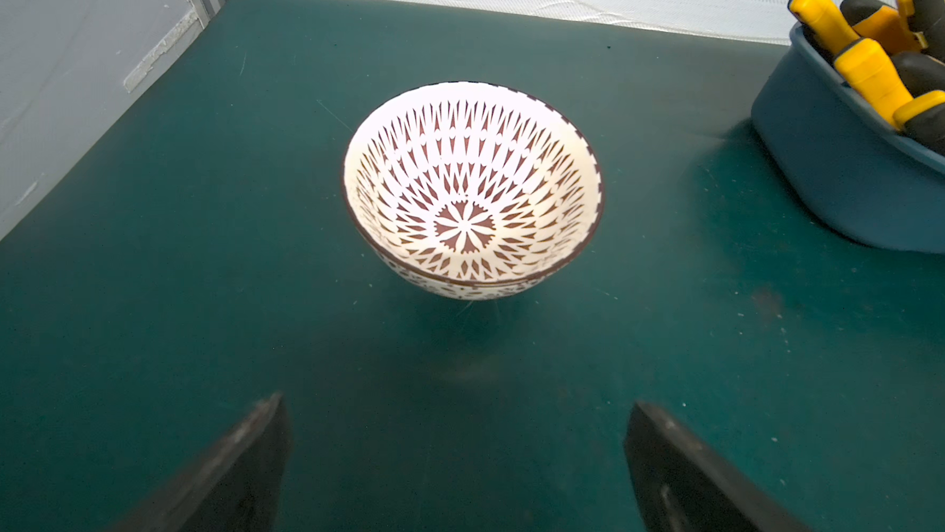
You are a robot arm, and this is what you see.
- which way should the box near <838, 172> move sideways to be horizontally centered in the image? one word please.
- left
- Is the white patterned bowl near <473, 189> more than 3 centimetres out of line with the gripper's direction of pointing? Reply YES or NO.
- NO
